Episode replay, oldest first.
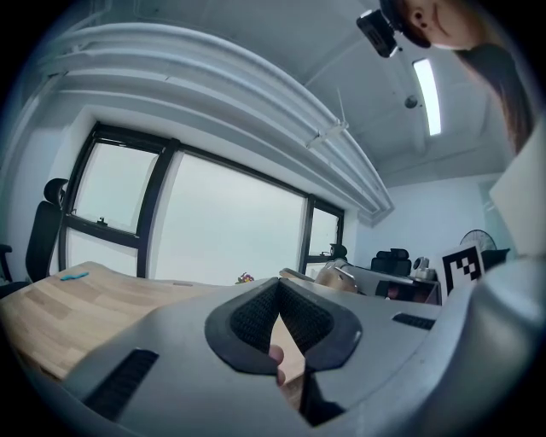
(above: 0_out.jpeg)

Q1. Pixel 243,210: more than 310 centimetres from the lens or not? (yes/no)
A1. No

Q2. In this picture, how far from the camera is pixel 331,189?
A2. 155 centimetres

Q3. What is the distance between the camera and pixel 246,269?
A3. 125 centimetres

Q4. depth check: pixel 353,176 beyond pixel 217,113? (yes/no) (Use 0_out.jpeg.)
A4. Yes

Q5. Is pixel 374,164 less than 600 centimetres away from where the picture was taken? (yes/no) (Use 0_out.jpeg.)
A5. Yes

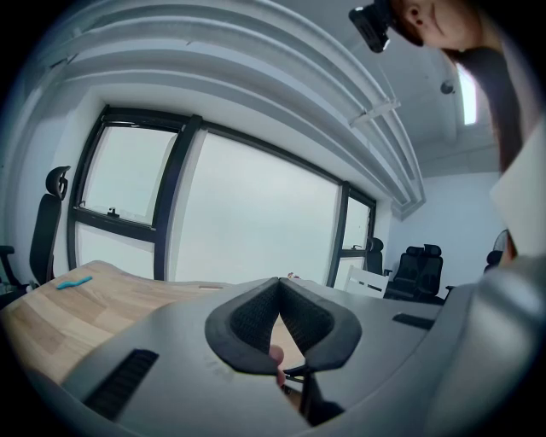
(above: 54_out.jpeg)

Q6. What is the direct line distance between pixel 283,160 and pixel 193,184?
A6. 80 centimetres

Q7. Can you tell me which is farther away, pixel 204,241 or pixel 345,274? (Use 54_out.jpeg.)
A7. Pixel 345,274

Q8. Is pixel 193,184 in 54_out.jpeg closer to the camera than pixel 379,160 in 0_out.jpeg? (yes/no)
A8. Yes

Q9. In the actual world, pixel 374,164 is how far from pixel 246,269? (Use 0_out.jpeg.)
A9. 363 centimetres

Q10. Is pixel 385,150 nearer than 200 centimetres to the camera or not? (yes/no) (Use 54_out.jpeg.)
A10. Yes

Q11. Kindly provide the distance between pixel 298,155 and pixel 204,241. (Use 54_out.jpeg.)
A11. 109 centimetres

